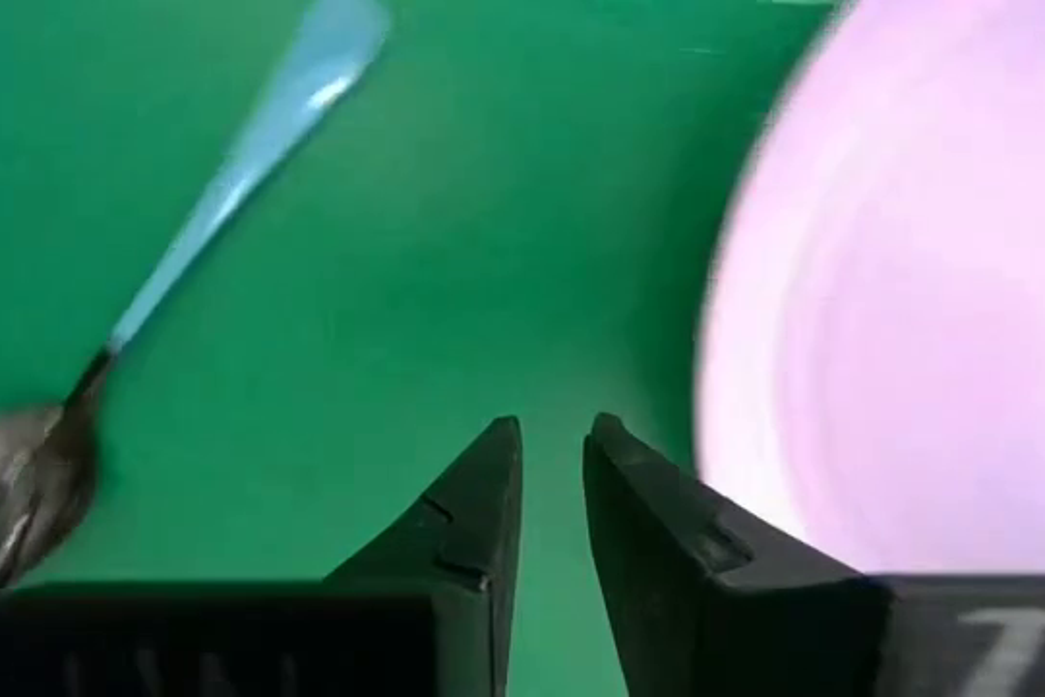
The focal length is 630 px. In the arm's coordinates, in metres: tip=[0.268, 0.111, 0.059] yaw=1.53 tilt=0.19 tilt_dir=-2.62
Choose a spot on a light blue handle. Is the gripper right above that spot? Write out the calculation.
Light blue handle: pixel (343, 30)
Spot straight below the gripper: (569, 361)
Offset right in the picture ≈ -0.061 m
Offset up in the picture ≈ 0.088 m
Picture right, in the arm's axes = (cos(yaw), sin(yaw)) = (cos(1.53), sin(1.53)) = (0.041, 0.999)
Picture up, in the arm's axes = (-sin(yaw), cos(yaw)) = (-0.999, 0.041)
Move = offset right × picture right + offset up × picture up = -0.061 × (0.041, 0.999) + 0.088 × (-0.999, 0.041) = (-0.090, -0.057) m
New position = tip + move = (0.268, 0.111) + (-0.090, -0.057) = (0.178, 0.054) m
Distance to move = √((-0.090)² + (-0.057)²) = 0.107 m
Lined up (within 0.02 m)? 0.107 ≥ 0.02, so no
